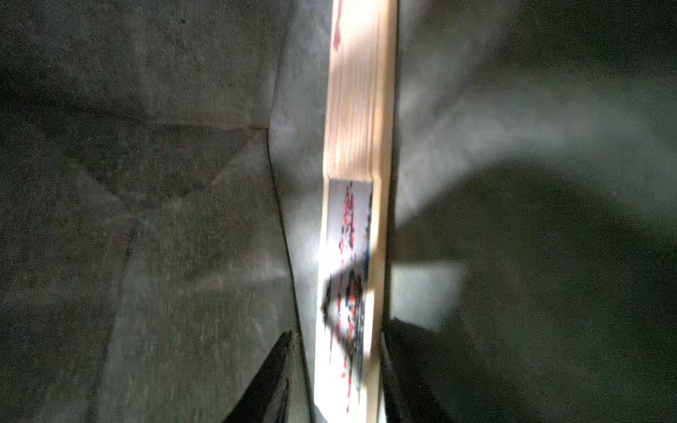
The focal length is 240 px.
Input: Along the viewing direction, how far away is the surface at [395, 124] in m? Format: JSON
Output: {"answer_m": 0.087}
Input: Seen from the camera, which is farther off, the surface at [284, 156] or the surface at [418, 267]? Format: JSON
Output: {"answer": "surface at [284, 156]"}
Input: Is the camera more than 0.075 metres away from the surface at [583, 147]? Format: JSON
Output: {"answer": false}
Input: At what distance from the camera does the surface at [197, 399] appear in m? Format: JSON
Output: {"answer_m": 0.111}
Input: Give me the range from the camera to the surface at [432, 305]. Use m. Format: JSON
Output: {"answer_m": 0.073}
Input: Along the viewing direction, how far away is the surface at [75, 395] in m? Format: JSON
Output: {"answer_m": 0.093}
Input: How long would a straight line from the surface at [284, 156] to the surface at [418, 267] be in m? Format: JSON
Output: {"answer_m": 0.157}
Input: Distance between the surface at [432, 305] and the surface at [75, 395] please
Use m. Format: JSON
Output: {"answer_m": 0.139}
